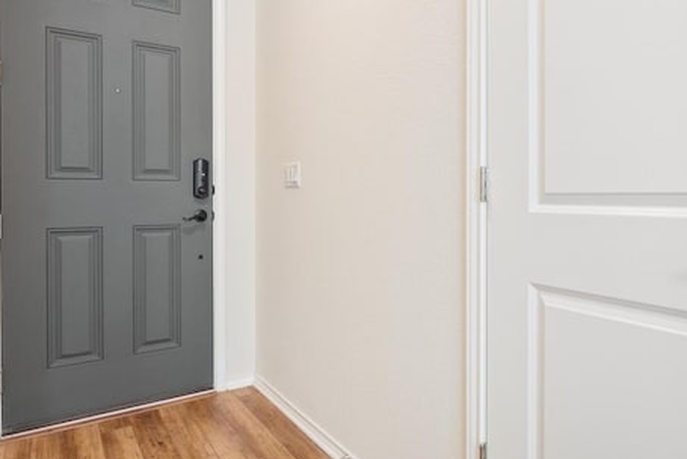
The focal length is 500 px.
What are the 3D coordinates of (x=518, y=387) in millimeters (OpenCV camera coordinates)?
(430, 384, 1225)

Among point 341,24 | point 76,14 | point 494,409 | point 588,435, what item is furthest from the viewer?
point 76,14

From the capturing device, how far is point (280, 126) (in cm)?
243

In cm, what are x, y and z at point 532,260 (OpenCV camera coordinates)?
(45, 7, 116)

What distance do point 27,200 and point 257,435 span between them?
4.61 ft

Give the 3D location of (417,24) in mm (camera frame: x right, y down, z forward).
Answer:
(228, -628, 1487)

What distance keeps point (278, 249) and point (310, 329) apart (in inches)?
18.3

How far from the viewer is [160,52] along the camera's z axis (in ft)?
8.02

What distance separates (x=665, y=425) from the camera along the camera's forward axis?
94cm

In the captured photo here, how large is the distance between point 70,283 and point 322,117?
4.46 ft

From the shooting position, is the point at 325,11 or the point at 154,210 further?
the point at 154,210

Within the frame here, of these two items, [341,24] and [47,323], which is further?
[47,323]

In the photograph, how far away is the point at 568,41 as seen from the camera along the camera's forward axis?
1.04m

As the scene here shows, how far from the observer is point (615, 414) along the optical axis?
1.02 m

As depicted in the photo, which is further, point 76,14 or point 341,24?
point 76,14

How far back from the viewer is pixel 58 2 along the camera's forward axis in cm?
222

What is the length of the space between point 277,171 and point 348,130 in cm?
70

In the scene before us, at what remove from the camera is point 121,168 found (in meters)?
2.40

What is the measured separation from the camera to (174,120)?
2.50m

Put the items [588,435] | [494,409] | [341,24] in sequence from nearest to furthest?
[588,435]
[494,409]
[341,24]

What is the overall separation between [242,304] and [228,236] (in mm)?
376

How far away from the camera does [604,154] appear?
99cm

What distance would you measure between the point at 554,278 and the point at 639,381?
0.26 meters
